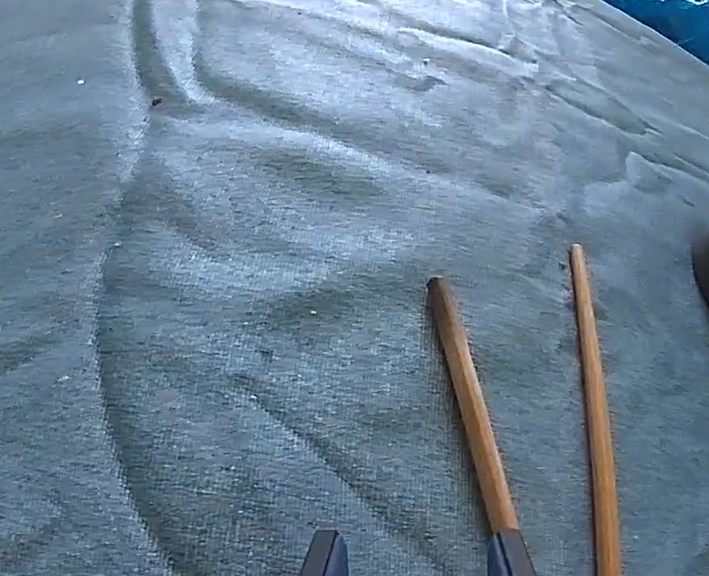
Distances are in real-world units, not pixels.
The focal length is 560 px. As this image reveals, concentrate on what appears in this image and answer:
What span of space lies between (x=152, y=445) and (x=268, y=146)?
11.6 cm

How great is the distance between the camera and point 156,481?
131 mm

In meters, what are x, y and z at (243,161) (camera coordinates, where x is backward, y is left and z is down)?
(-0.197, 0.040, -0.047)

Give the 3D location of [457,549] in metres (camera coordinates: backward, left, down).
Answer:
(-0.141, -0.028, 0.072)

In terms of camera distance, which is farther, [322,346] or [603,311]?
[603,311]

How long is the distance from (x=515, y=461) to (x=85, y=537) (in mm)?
126

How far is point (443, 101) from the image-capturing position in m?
0.252

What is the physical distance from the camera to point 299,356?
161 mm

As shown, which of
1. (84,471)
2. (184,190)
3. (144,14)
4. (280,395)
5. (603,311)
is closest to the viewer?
(84,471)

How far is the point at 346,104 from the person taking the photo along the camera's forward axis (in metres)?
0.230

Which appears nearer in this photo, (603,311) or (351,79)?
(603,311)

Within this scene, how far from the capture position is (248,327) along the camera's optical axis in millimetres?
162

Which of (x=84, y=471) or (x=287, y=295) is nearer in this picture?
(x=84, y=471)

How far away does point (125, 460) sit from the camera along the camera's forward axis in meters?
0.132

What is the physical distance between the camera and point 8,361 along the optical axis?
0.137 m

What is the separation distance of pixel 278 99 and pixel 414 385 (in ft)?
0.427

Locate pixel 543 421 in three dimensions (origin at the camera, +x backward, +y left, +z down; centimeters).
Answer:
(-17.2, -6.2, 4.3)

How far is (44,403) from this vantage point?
0.134 metres

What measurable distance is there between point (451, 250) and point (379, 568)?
4.46 inches

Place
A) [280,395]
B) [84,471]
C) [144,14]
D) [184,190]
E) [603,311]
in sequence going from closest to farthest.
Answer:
[84,471] < [280,395] < [184,190] < [603,311] < [144,14]

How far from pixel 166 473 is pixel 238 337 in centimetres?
4.4

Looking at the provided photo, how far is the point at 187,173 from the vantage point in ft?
0.615

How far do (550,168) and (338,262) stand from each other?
12.5 cm
